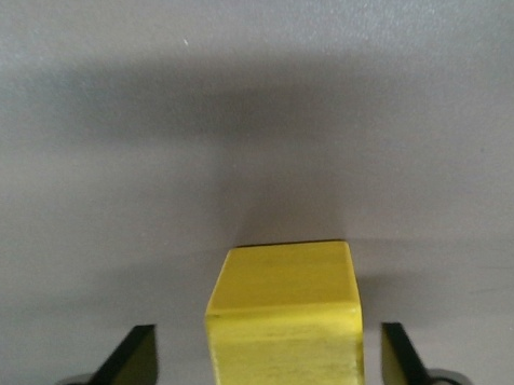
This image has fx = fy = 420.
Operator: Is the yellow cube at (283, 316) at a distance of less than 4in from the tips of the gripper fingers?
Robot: yep
